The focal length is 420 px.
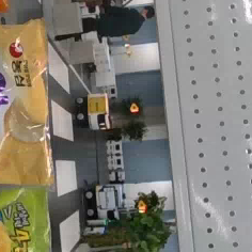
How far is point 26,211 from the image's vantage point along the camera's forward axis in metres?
0.448

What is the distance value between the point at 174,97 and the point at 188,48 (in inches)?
2.24

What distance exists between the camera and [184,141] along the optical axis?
0.468 meters

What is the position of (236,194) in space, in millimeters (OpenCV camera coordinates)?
(115, 73, 464)

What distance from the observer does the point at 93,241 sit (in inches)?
269.72

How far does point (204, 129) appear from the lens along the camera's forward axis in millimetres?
470

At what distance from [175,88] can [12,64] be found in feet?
0.588

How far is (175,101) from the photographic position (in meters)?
0.471

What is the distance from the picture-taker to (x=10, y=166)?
0.446 metres

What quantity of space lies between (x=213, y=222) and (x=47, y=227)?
0.584 ft

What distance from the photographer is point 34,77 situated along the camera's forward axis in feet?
1.471

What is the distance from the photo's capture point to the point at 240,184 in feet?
1.527

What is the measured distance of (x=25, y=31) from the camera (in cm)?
45.7

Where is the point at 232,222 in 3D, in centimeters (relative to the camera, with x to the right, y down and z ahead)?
(11.0, 10.2, 46.1)

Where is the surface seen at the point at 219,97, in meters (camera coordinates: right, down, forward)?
(0.099, -0.031, 0.473)

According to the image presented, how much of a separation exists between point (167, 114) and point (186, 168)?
61 millimetres
